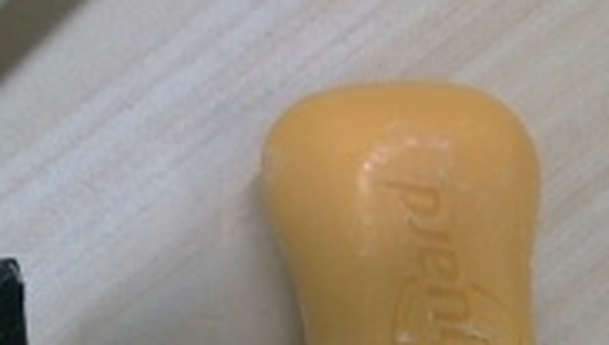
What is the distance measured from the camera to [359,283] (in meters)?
0.115

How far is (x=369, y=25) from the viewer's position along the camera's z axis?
0.159 meters

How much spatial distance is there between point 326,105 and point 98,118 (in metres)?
0.046

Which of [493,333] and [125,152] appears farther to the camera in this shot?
[125,152]

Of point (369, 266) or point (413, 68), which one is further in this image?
point (413, 68)

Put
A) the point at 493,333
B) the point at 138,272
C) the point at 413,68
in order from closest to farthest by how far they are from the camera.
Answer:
the point at 493,333 < the point at 138,272 < the point at 413,68

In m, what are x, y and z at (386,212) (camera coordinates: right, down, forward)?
(0.013, 0.007, 0.116)

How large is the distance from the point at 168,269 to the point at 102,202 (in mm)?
18

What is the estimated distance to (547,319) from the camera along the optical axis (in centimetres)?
15.5

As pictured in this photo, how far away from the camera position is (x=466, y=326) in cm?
11.4

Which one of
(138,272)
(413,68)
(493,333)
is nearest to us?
(493,333)

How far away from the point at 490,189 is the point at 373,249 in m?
0.022

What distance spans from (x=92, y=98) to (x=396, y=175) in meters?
0.063

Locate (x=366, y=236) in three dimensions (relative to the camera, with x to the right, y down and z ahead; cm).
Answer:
(1.0, 1.0, 11.6)

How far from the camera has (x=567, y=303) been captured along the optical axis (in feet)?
0.514

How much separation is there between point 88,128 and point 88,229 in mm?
20

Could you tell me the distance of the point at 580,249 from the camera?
16.0 cm

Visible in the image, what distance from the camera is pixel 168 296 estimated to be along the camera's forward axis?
0.137 metres

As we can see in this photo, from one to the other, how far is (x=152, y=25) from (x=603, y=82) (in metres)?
0.100

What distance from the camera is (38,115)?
13.9 centimetres

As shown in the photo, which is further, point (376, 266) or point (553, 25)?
point (553, 25)

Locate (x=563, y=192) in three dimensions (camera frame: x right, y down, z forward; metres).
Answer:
(0.056, 0.005, 0.162)

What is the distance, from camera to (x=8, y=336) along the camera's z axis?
8.7 centimetres
